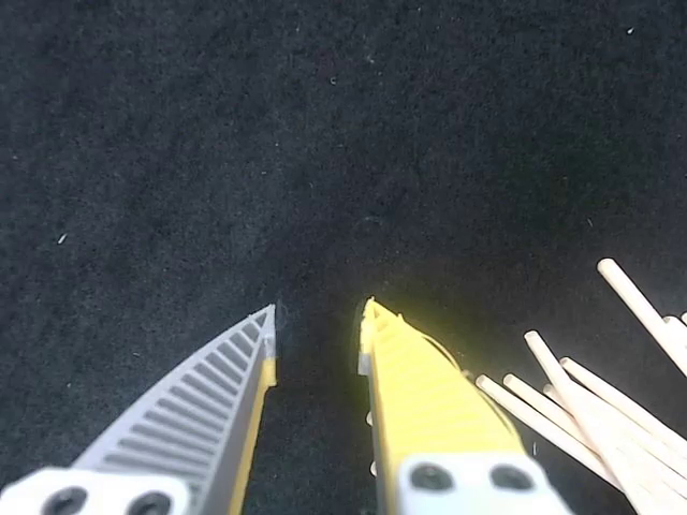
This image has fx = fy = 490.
Question: How much is the distance from the surface at (29,255) to the surface at (463,63)? Round it. Reply in plain English.
Answer: The surface at (29,255) and the surface at (463,63) sit about 14 cm from each other.

Question: How much is the distance from the surface at (102,378) to the surface at (26,493)? Round it. Reply in plain English.
Answer: The surface at (102,378) and the surface at (26,493) sit about 8 cm from each other.

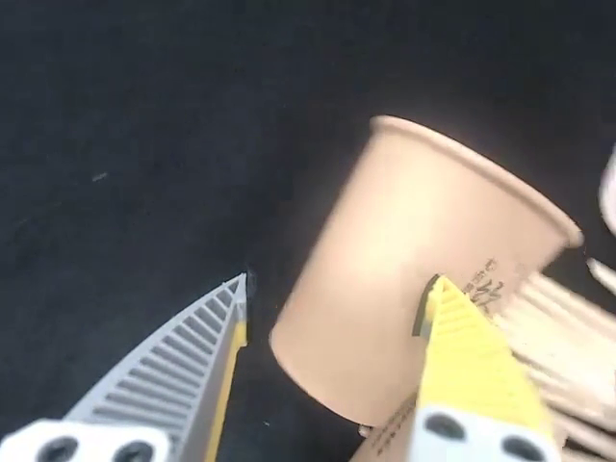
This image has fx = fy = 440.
Question: How much is the distance from the surface at (256,364) to the surface at (328,140)? Round it. Reply in plain English.
Answer: The surface at (256,364) and the surface at (328,140) sit about 10 cm from each other.

Question: How much is the distance from the surface at (261,309) to the surface at (215,58)? Round it. Reply in plain English.
Answer: The surface at (261,309) and the surface at (215,58) sit about 10 cm from each other.

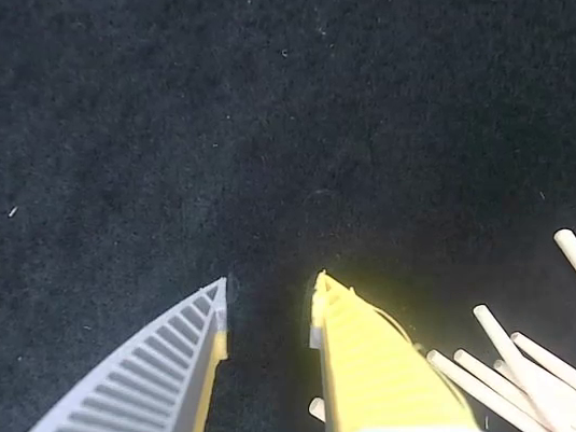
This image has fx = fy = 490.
Question: How much is the distance from the surface at (293,385) to the surface at (264,64)? Round it. Reply in plain English.
Answer: The surface at (293,385) and the surface at (264,64) sit about 10 cm from each other.

Question: How much is the distance from the surface at (434,390) to the surface at (137,303)? Round it. Reply in plain English.
Answer: The surface at (434,390) and the surface at (137,303) sit about 9 cm from each other.

